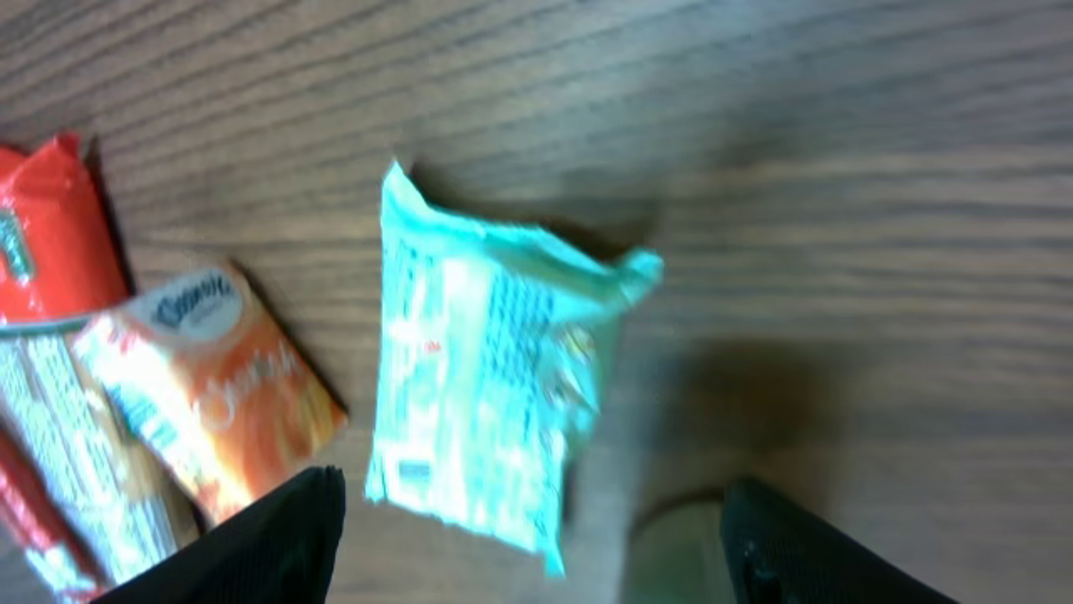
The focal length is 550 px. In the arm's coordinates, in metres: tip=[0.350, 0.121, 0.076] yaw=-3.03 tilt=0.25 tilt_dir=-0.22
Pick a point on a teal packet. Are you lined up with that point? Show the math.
Teal packet: at (505, 307)
Going straight down, the gripper lands at: (582, 357)
Error right in the image ≈ -0.022 m
Error up in the image ≈ 0.012 m
Image right, in the arm's axes = (cos(yaw), sin(yaw)) = (cos(-3.03), sin(-3.03)) = (-0.994, -0.111)
Image up, in the arm's axes = (-sin(yaw), cos(yaw)) = (0.111, -0.994)
Move = error right * image right + error up * image up = -0.022 * (-0.994, -0.111) + 0.012 * (0.111, -0.994) = (0.023, -0.009) m
Target = tip + move = (0.350, 0.121) + (0.023, -0.009) = (0.373, 0.112) m
Distance to move = sqrt(0.023^2 + (-0.009)^2) = 0.025 m
Lined up (within 0.02 m)? 0.025 >= 0.02, so no
